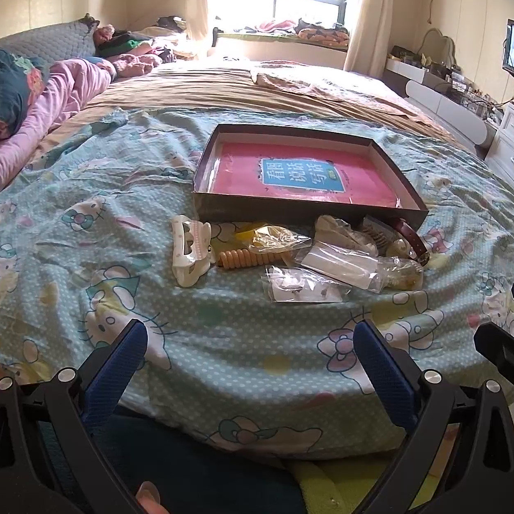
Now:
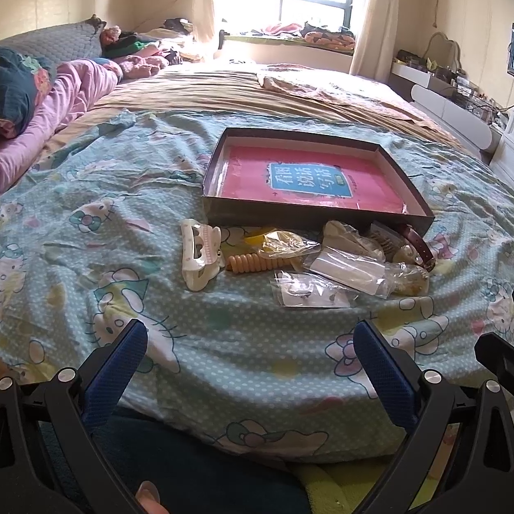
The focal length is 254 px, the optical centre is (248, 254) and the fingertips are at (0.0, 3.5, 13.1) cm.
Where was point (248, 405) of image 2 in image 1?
[240, 401]
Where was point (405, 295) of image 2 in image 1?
[399, 289]
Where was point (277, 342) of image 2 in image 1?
[268, 337]
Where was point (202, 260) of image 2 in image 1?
[192, 256]
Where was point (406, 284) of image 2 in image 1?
[400, 278]
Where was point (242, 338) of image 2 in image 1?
[233, 334]
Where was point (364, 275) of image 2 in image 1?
[356, 269]
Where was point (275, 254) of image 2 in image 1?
[265, 249]
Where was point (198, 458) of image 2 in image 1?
[191, 455]
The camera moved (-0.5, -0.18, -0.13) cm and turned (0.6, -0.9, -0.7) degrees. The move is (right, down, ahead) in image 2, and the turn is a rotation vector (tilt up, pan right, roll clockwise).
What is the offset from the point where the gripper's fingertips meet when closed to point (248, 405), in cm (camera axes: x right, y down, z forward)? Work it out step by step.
Match in image 1: (240, 401)
Lens distortion: too large to triangulate
Estimated depth ≈ 15.5 cm
Right of the camera ≈ 0.0 cm
Down from the camera ≈ 10.6 cm
Offset = (right, down, depth) - fingertips = (0.0, 10.6, 15.5) - (0.0, 3.5, 13.1) = (0.0, 7.1, 2.4) cm
Is that point where the fingertips would close? no
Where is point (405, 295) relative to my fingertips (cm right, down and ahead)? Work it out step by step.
Match in image 1: (399, 289)
Lens distortion: too large to triangulate
Estimated depth ≈ 22.4 cm
Right of the camera ≈ 16.2 cm
Down from the camera ≈ 4.2 cm
Offset = (right, down, depth) - fingertips = (16.2, 4.2, 22.4) - (0.0, 3.5, 13.1) = (16.2, 0.7, 9.3) cm
Is that point where the fingertips would close? no
